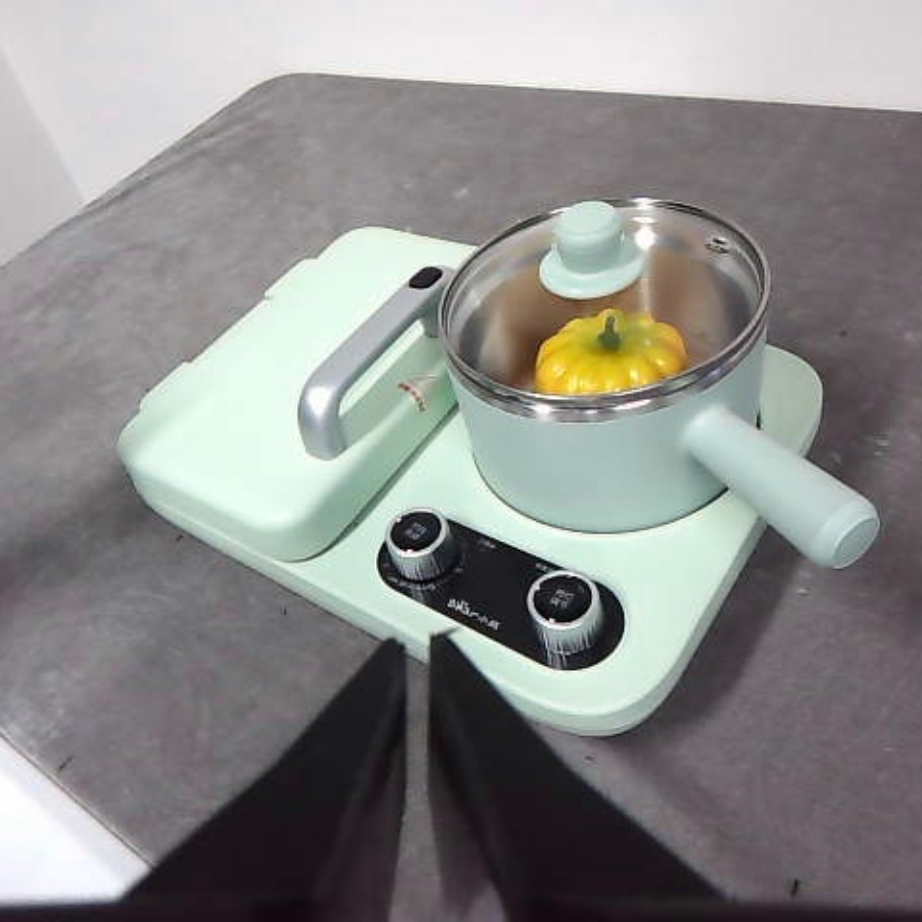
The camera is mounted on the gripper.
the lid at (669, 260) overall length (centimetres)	15.3
